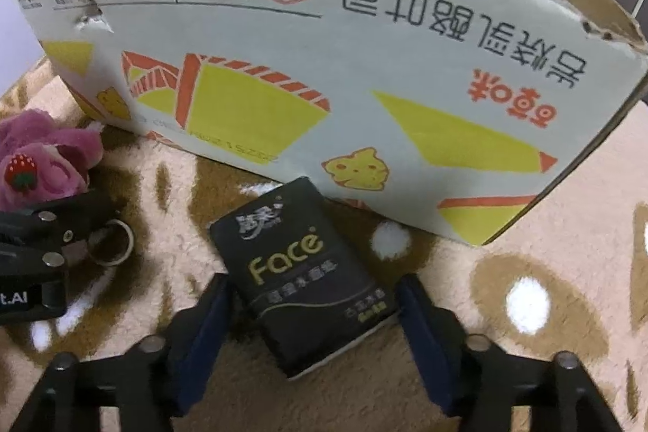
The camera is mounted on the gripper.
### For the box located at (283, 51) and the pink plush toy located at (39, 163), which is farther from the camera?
I'd go with the pink plush toy.

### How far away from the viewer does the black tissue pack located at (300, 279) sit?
The camera is 4.1 inches from the black tissue pack located at (300, 279).

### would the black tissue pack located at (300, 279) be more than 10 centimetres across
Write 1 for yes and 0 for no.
0

